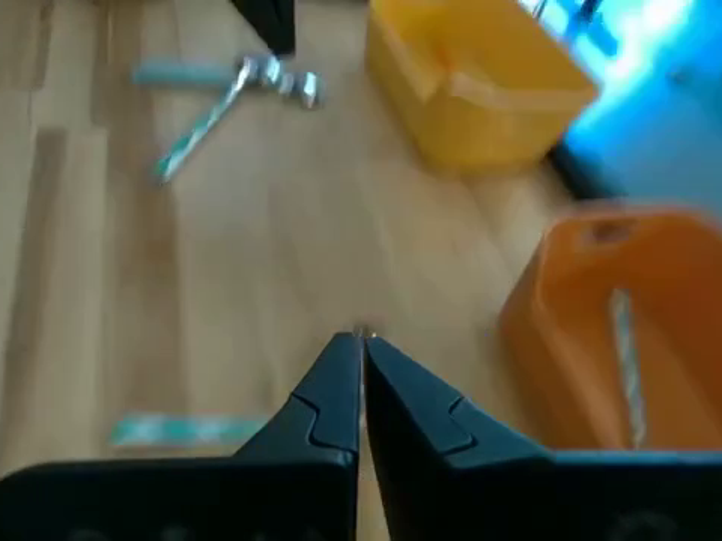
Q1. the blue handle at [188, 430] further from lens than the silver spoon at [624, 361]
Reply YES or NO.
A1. NO

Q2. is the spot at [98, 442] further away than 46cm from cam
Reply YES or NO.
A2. NO

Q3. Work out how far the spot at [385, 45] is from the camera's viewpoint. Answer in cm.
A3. 41.5cm

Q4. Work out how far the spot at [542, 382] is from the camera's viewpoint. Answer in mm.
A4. 280mm

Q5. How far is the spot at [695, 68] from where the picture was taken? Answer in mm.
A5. 2884mm

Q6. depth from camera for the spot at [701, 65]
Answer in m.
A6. 2.932m

